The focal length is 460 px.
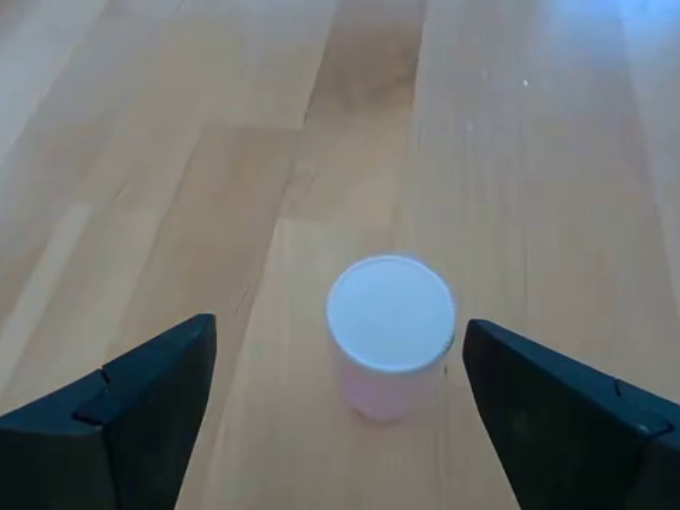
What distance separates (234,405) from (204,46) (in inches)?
7.56

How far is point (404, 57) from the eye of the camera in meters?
0.229

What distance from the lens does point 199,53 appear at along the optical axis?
239mm

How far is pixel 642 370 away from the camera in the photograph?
14.9cm

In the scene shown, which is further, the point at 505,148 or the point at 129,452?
the point at 505,148

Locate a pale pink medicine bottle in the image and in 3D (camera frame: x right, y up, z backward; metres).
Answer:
(390,340), at (0.010, -0.018, -0.096)

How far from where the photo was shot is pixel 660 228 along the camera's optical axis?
17.5cm

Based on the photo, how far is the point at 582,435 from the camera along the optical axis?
71 millimetres

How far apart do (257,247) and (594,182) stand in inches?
5.26

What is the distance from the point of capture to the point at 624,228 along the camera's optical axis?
0.175 metres

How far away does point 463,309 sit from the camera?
6.36 inches

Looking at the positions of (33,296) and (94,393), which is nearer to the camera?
(94,393)

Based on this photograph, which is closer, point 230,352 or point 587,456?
point 587,456

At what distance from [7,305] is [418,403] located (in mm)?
158

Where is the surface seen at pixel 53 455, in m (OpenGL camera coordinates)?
(-0.029, -0.020, -0.044)

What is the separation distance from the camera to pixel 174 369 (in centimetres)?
7.5

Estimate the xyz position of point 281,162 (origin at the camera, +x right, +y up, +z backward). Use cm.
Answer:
(-2.6, 4.0, -19.8)

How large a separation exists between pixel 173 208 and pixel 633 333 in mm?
174
